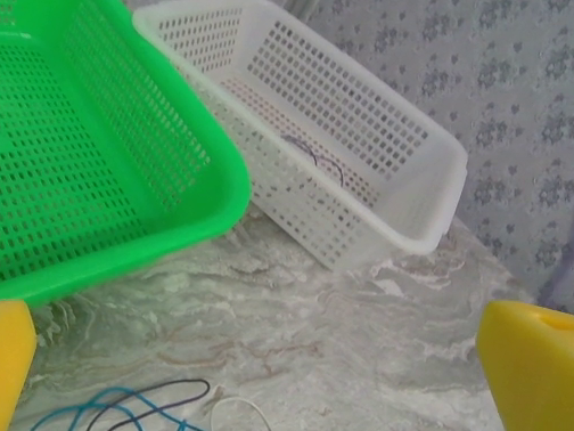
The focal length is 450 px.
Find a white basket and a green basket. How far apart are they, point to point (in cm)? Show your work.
White basket: pixel (354, 171), depth ≈ 58.2 cm
Green basket: pixel (51, 157), depth ≈ 38.5 cm
Difference across the image ≈ 30.9 cm
Depth difference = 58.2 − 38.5 = 19.7 cm
Distance = √(difference across the image² + depth difference²) = √(30.9² + 19.7²) = 36.6 cm
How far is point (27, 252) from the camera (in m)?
0.317
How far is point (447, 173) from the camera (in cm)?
48.5
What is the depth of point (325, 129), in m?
0.604
